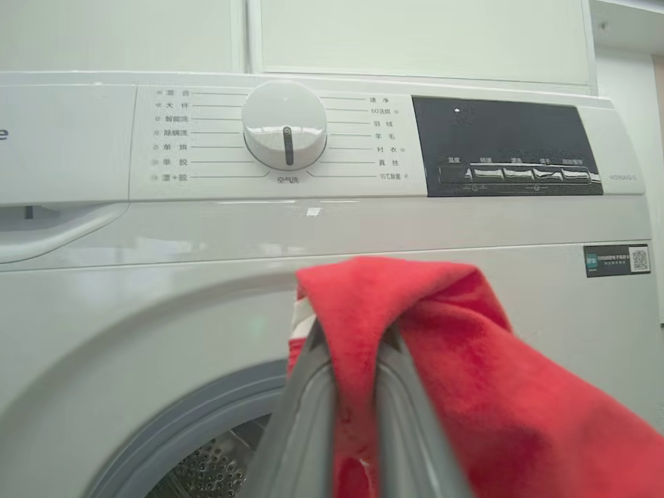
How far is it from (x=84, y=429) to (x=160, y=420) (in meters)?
0.042

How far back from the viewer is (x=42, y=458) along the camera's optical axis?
0.197 meters

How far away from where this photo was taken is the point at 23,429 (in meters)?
0.196

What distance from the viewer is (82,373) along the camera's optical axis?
20.3cm

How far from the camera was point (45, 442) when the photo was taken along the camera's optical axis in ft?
0.649

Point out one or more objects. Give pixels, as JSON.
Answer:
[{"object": "red clothes", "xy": [475, 361]}]

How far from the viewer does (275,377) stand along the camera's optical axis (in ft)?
0.706

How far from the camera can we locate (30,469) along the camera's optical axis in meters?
0.196

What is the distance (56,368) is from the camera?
0.654 feet

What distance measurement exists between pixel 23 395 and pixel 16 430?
0.022m

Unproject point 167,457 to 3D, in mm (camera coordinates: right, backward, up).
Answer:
(-97, -202, -124)

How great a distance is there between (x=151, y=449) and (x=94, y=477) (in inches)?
1.39

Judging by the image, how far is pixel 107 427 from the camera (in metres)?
0.202

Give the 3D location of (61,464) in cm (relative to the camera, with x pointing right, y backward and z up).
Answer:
(-15.6, -19.8, -12.4)
